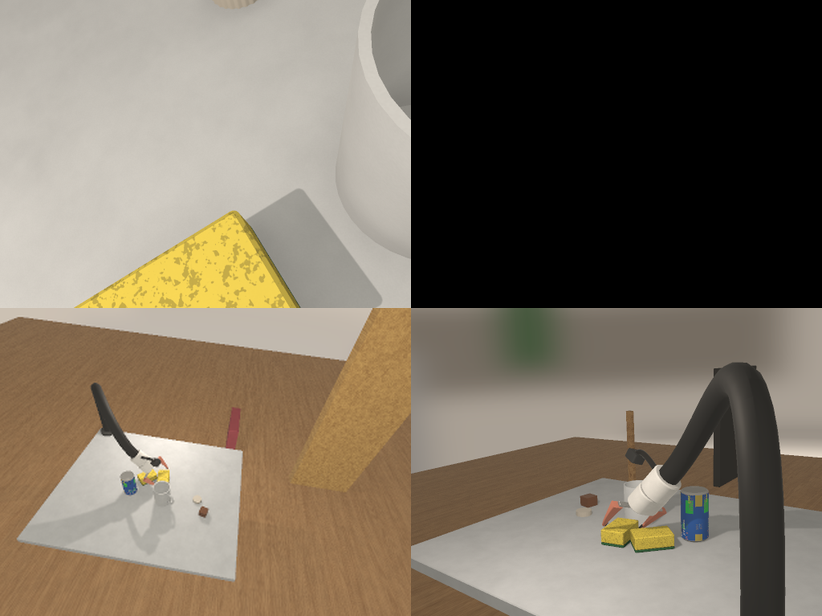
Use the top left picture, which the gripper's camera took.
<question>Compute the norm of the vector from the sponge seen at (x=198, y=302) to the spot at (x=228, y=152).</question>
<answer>Around 9.1cm.</answer>
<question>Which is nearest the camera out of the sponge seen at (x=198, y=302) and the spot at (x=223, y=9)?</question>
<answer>It looks like the sponge seen at (x=198, y=302) is nearer.</answer>
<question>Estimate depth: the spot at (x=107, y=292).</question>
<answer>The camera is 15.3cm from the spot at (x=107, y=292).</answer>
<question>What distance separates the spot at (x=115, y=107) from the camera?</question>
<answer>Approximately 24.3cm.</answer>
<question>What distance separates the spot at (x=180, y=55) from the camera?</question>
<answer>The camera is 24.4cm from the spot at (x=180, y=55).</answer>
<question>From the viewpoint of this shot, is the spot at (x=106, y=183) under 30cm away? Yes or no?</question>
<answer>yes</answer>
